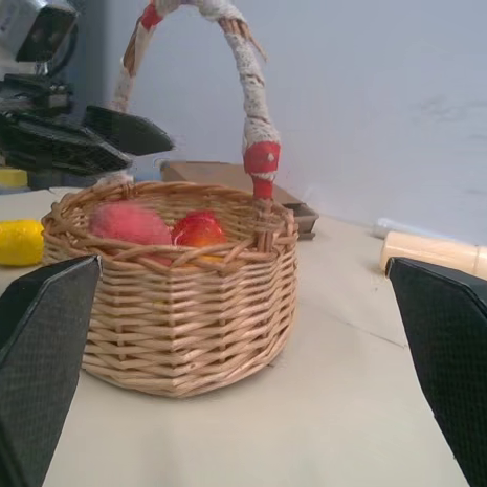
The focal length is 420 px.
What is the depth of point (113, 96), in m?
0.352
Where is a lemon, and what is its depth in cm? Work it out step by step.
Position in the image: (12, 241)
Opposite edges: (10, 220), (10, 266)
Span in pixels = 266 - 220 = 46 px
True span ~ 5.0 cm
Distance = focal length * true span / span in pixels = 420 * 5.0 / 46 = 45.7 cm
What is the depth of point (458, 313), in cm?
7.2
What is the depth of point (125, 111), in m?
0.367
